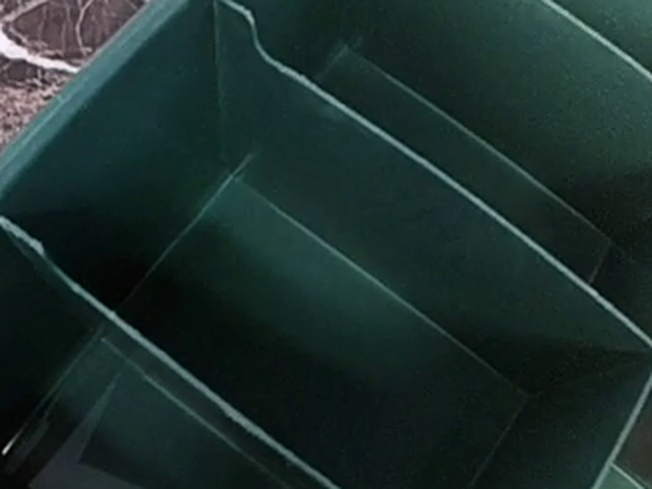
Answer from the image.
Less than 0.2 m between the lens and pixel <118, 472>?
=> yes
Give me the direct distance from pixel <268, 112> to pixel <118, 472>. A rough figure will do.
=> 10 cm
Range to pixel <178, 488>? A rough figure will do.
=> 16 cm
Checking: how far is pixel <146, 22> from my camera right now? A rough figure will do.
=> 12 cm
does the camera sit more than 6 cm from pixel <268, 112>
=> yes
